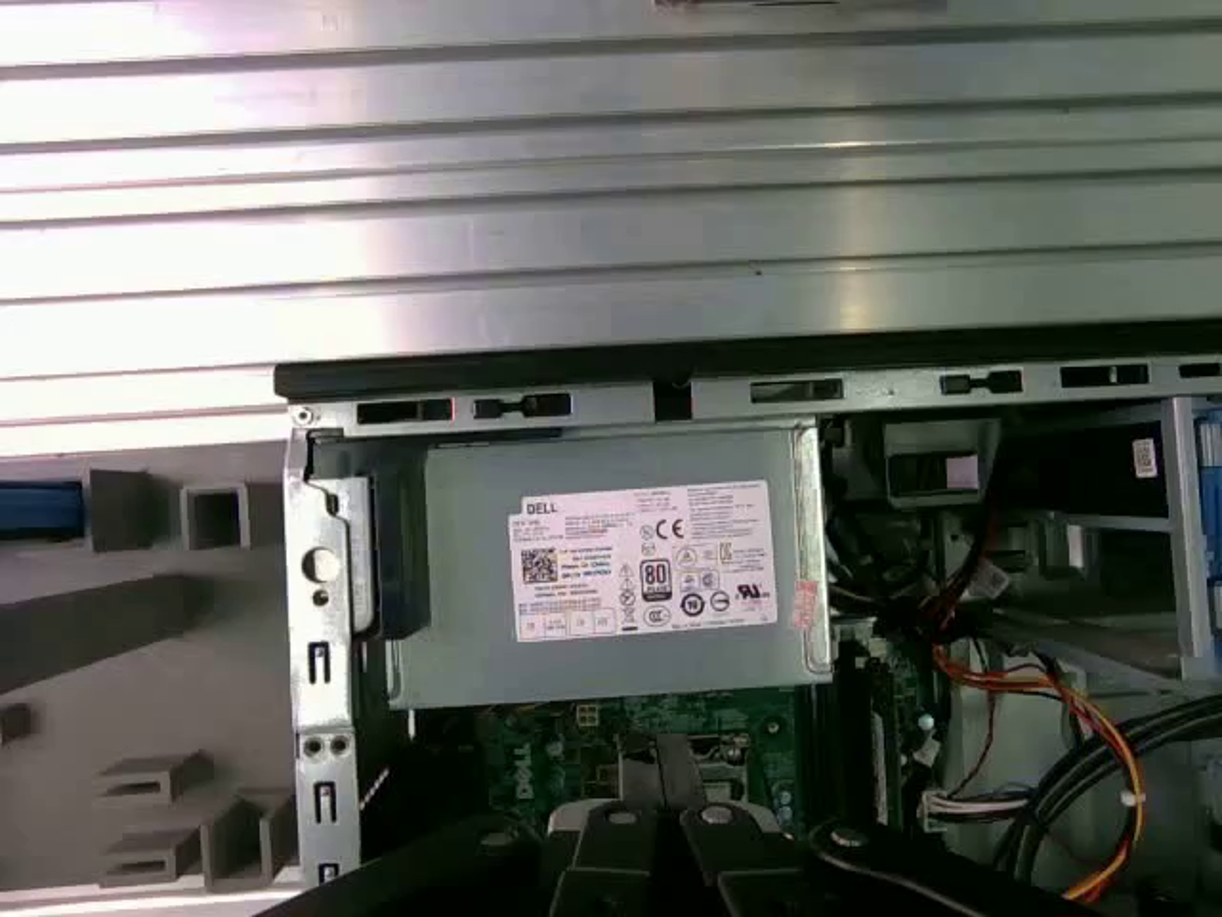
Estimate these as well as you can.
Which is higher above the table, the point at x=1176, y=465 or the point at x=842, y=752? point at x=1176, y=465
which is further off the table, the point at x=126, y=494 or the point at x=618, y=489 point at x=618, y=489
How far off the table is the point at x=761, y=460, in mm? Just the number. 157
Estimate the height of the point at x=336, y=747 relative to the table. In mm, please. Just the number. 169
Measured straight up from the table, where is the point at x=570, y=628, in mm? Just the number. 155
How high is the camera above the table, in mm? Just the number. 378
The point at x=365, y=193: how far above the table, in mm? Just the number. 0
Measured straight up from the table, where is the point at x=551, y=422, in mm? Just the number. 166
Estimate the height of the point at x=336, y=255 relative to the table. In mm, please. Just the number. 0
